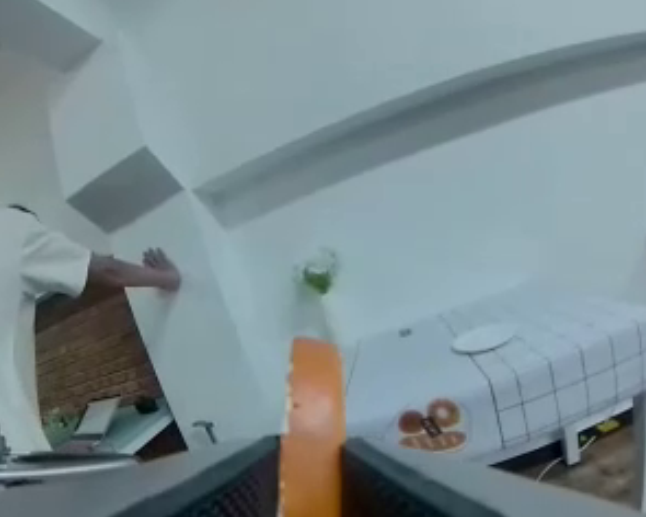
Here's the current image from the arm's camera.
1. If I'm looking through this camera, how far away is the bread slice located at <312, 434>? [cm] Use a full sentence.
Along the camera's viewing axis, the bread slice located at <312, 434> is 9.8 cm out.
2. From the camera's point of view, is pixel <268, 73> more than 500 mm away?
yes
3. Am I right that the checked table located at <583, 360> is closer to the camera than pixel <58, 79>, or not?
yes
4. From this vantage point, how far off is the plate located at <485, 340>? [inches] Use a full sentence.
The distance from the camera to the plate located at <485, 340> is 28.3 in.
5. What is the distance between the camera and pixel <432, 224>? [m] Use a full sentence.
In camera coordinates, pixel <432, 224> has a depth of 1.118 m.
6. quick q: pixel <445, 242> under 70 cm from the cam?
no
